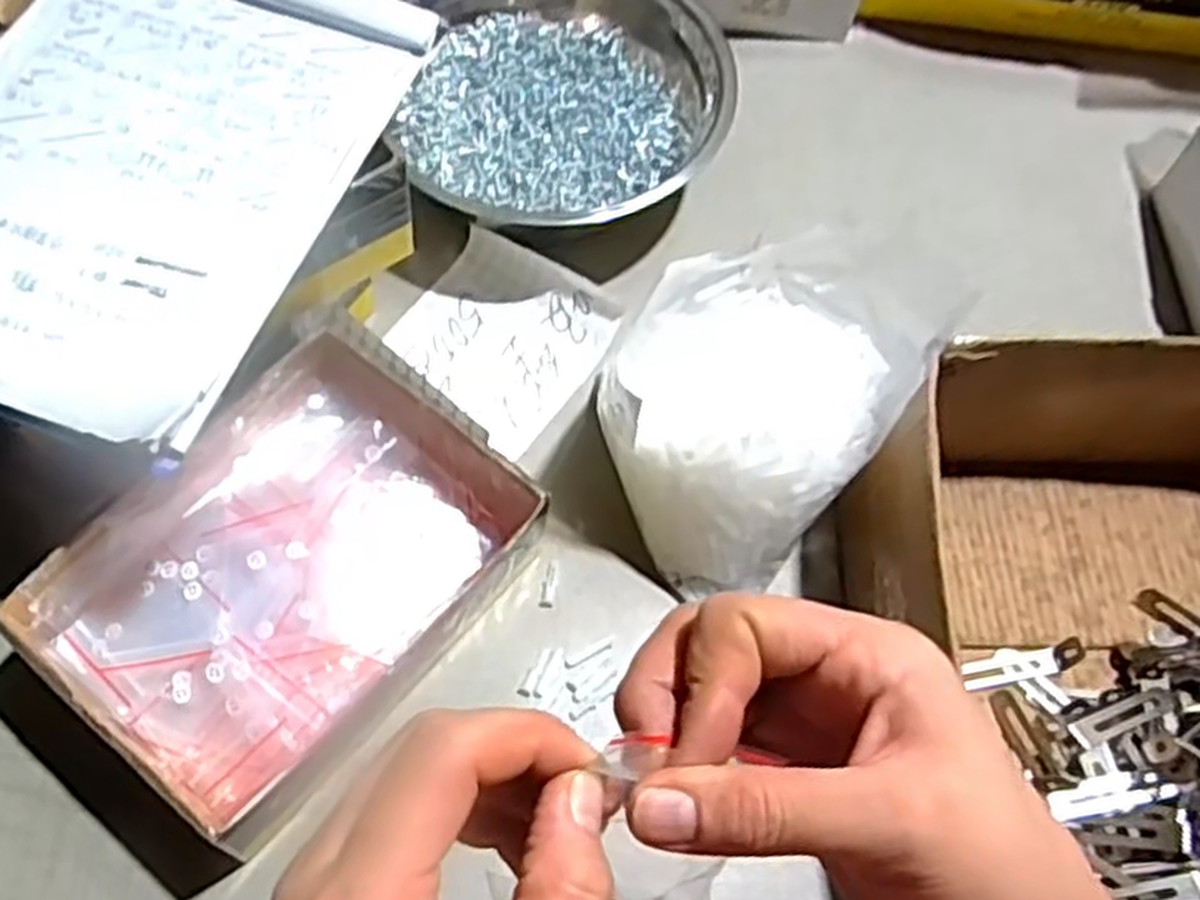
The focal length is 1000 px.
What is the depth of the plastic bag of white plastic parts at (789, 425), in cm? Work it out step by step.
Opposite edges: (934, 260), (677, 593)
Physical span ≈ 24.5 cm
Span in the image = √((934 − 677)² + (593 − 260)²) = 421 px
Depth = focal length × physical span / span in the image = 1000 × 24.5 / 421 = 58.2 cm
